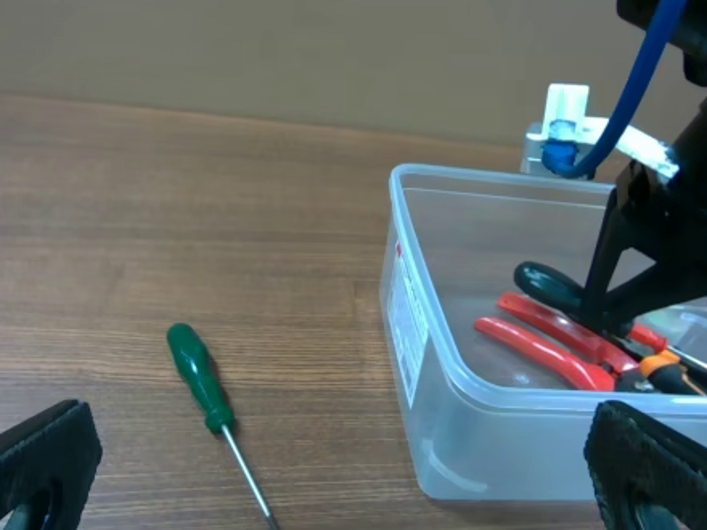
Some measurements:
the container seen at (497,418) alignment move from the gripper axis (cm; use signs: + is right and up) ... 6, -8
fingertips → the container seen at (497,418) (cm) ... 13
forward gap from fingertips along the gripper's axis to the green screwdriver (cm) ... 16
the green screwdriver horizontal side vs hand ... left
